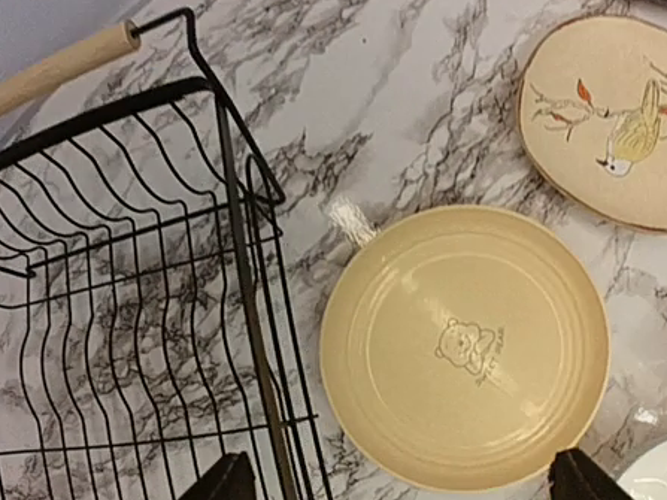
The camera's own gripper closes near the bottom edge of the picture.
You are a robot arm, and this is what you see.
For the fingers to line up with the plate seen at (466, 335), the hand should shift 5 centimeters right.
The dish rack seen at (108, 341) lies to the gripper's left.
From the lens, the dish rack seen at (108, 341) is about 38 centimeters away.
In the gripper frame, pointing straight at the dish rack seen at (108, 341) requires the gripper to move down.
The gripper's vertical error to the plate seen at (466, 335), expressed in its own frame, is 13 centimeters down.
